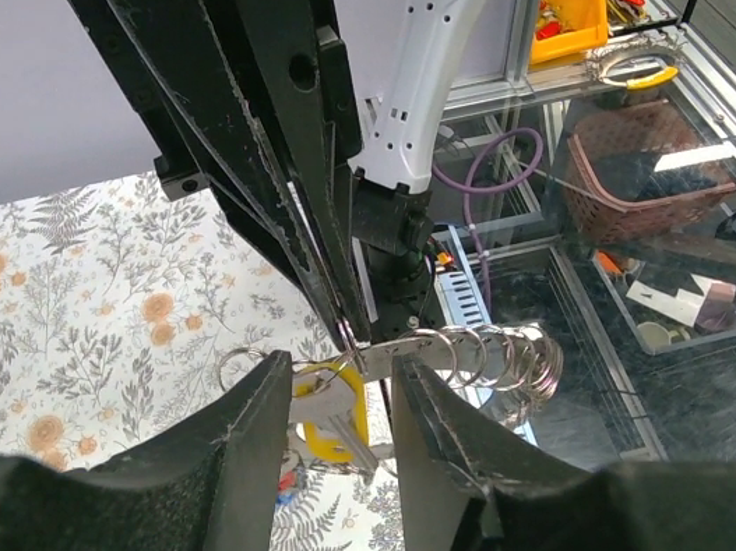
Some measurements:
Give the depth of the surface at (x=409, y=470) relative to the camera.
(A) 10.9 cm
(B) 17.5 cm
A
Give the depth of the surface at (x=449, y=433) relative to the camera.
(A) 3.0 cm
(B) 8.8 cm
(C) 5.1 cm
B
Give the depth of the surface at (x=421, y=396) relative to the camera.
(A) 2.0 cm
(B) 3.5 cm
(C) 10.7 cm
(D) 6.1 cm
C
Give the depth of the yellow-headed key located at (x=327, y=421) relative to the camera.
(A) 8.5 cm
(B) 26.1 cm
(C) 12.3 cm
(D) 17.9 cm
D
Give the depth of the surface at (x=690, y=352) relative to the camera.
(A) 91.3 cm
(B) 56.8 cm
(C) 146.7 cm
B
Give the depth of the surface at (x=724, y=343) relative to the camera.
(A) 32.2 cm
(B) 57.2 cm
B
